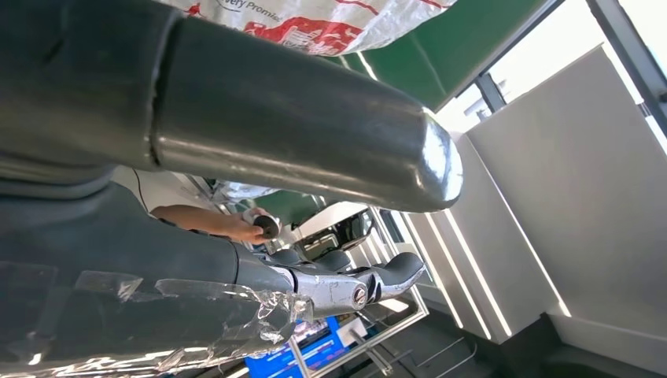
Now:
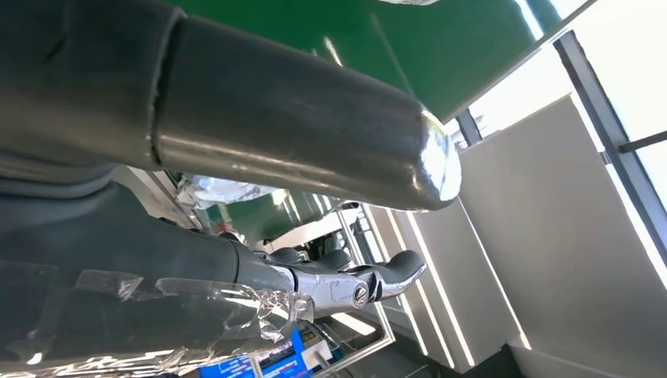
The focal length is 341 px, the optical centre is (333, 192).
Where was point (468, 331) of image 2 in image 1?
[503, 302]
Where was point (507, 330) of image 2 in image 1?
[545, 299]
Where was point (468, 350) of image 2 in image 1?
[504, 321]
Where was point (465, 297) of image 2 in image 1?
[498, 268]
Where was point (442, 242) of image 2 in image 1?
[470, 215]
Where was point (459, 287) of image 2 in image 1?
[492, 259]
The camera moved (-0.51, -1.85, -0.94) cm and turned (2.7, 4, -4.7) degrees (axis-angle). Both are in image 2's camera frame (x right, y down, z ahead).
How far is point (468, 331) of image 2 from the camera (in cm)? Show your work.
Match in image 1: (503, 302)
Lens distortion: small
Without the rotation = (503, 302) rotated by (-2.7, -4, 4.7) degrees = (467, 329)
Parallax in y = 329 - 331 = -2 px, too small to triangulate
Estimated depth ≈ 231.1 cm
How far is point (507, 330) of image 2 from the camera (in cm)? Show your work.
Match in image 1: (545, 299)
Lens distortion: small
Without the rotation = (545, 299) rotated by (-2.7, -4, 4.7) degrees = (507, 328)
Parallax in y = 328 - 330 = -2 px, too small to triangulate
Estimated depth ≈ 230.5 cm
